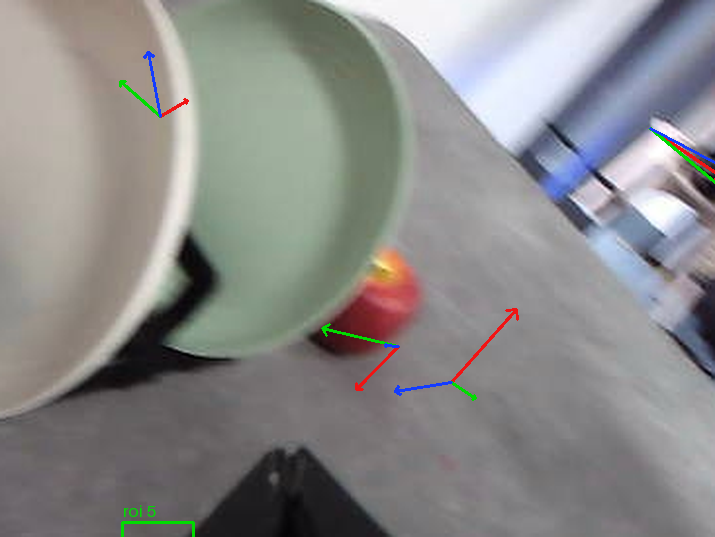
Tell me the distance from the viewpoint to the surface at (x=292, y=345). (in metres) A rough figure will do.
0.57 meters

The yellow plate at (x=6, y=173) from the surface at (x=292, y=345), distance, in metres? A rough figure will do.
0.24 meters

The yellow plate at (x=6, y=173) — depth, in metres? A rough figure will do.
0.38 meters

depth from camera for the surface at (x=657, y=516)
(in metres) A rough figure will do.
0.69 meters

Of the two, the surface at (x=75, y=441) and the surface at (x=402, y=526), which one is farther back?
the surface at (x=402, y=526)

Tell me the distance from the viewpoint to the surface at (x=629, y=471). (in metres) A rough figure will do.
0.71 meters

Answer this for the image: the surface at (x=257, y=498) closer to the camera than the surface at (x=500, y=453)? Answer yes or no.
yes

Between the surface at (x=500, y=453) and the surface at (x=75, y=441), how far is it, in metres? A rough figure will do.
0.32 meters

